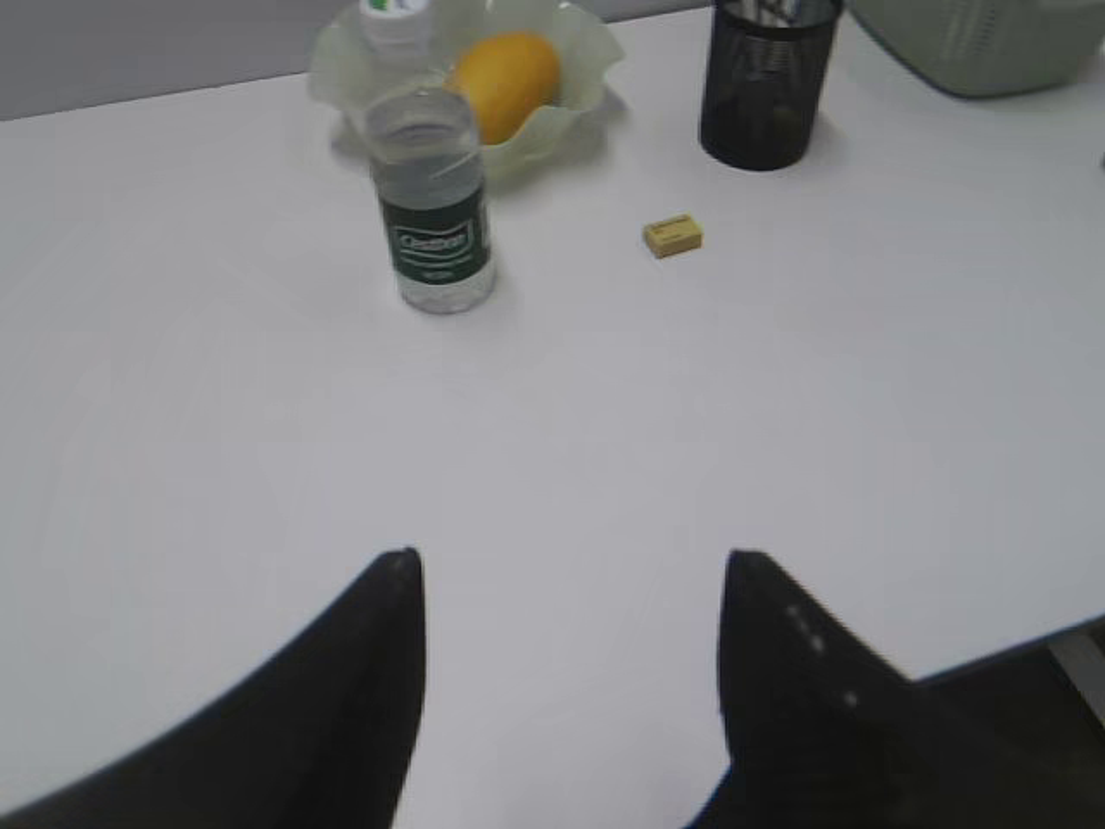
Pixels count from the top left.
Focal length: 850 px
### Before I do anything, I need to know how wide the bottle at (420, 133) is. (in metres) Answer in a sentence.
The bottle at (420, 133) has a width of 0.051m.

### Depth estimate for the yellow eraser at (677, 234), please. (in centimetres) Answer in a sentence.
In this image, the depth of the yellow eraser at (677, 234) is roughly 50.4cm.

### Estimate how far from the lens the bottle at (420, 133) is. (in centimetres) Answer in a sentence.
The depth of the bottle at (420, 133) is 40.0cm.

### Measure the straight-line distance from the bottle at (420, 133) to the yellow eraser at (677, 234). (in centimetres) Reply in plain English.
Straight-line distance, the bottle at (420, 133) to the yellow eraser at (677, 234): 17.3cm.

